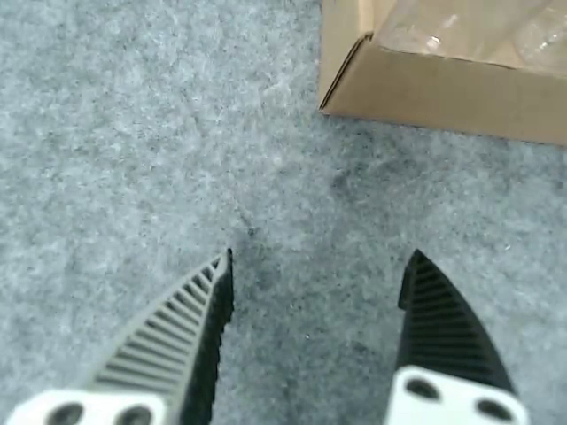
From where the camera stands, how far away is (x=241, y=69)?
0.15m

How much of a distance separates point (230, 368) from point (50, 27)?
0.460 feet

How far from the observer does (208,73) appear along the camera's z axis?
0.15 meters

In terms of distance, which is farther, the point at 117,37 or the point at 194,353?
the point at 117,37

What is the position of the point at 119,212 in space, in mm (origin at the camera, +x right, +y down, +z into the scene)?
(-57, -1, 140)

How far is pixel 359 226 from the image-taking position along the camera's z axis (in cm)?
14.6

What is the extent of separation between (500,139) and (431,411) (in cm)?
12.2

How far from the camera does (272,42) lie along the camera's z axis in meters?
0.15

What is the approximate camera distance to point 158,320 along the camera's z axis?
0.323 ft

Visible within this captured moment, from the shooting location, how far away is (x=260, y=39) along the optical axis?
0.506 ft

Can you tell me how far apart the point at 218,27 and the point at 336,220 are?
87 mm

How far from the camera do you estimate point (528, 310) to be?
147 mm

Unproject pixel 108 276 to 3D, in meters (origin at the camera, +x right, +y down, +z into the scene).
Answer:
(-0.059, 0.020, 0.136)

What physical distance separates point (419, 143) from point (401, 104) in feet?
0.07

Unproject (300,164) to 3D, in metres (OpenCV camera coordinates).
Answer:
(0.007, -0.019, 0.148)

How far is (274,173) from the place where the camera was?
0.481 ft

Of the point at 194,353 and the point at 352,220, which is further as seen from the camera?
the point at 352,220

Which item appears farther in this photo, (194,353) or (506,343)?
(506,343)

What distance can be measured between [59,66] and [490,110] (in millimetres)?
154

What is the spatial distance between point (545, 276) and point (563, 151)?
51mm

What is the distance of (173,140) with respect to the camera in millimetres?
145
